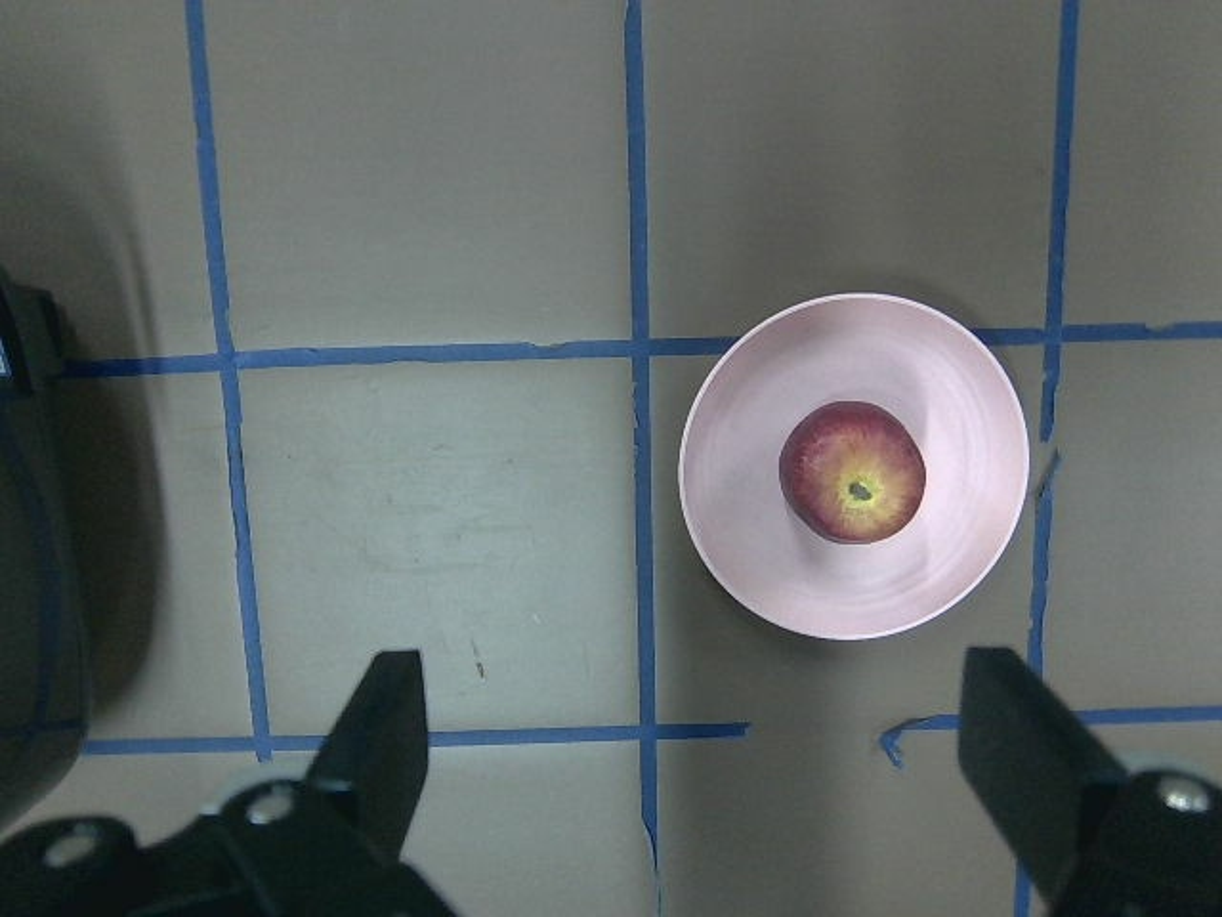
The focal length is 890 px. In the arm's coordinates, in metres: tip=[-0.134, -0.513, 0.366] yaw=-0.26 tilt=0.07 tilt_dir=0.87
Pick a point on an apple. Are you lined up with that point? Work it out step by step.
Apple: at (850, 459)
Where the gripper would land: (641, 434)
Offset right in the picture ~ 0.104 m
Offset up in the picture ~ -0.006 m
Picture right, in the arm's axes = (cos(yaw), sin(yaw)) = (cos(-0.26), sin(-0.26)) = (0.966, -0.257)
Picture up, in the arm's axes = (-sin(yaw), cos(yaw)) = (0.257, 0.966)
Move = offset right * picture right + offset up * picture up = 0.104 * (0.966, -0.257) + (-0.006) * (0.257, 0.966) = (0.099, -0.033) m
Target = tip + move = (-0.134, -0.513) + (0.099, -0.033) = (-0.035, -0.546) m
Distance to move = sqrt(0.099**2 + (-0.033)**2) = 0.104 m
Lined up (within 0.02 m)? 0.104 >= 0.02, so no
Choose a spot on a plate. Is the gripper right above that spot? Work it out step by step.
Plate: at (888, 352)
Where the gripper would land: (641, 434)
Offset right in the picture ~ 0.140 m
Offset up in the picture ~ 0.046 m
Picture right, in the arm's axes = (cos(yaw), sin(yaw)) = (cos(-0.26), sin(-0.26)) = (0.966, -0.257)
Picture up, in the arm's axes = (-sin(yaw), cos(yaw)) = (0.257, 0.966)
Move = offset right * picture right + offset up * picture up = 0.140 * (0.966, -0.257) + 0.046 * (0.257, 0.966) = (0.147, 0.008) m
Target = tip + move = (-0.134, -0.513) + (0.147, 0.008) = (0.013, -0.505) m
Distance to move = sqrt(0.147**2 + 0.008**2) = 0.147 m
Lined up (within 0.02 m)? 0.147 >= 0.02, so no
